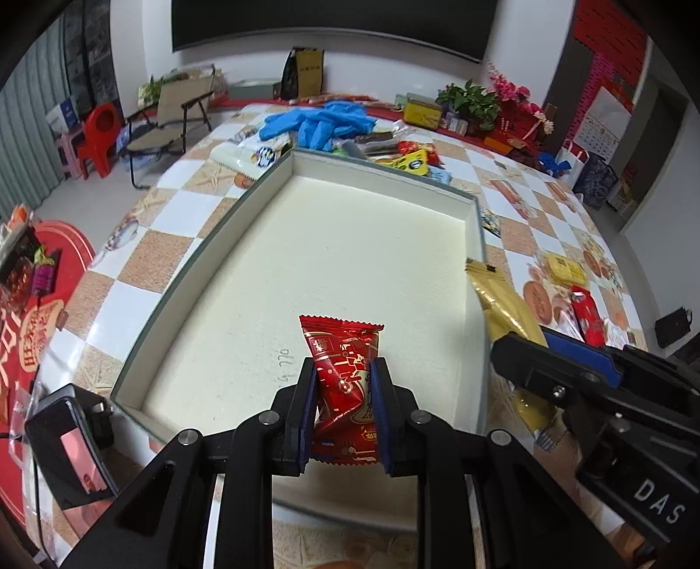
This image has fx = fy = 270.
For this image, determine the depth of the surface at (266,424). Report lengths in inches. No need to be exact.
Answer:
3 inches.
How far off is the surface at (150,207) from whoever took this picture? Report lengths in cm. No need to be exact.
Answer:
23 centimeters.
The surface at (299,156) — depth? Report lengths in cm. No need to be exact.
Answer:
26 centimeters.
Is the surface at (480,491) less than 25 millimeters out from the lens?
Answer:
No.
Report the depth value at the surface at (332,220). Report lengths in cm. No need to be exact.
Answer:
24 centimeters.
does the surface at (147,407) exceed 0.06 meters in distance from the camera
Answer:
Yes.
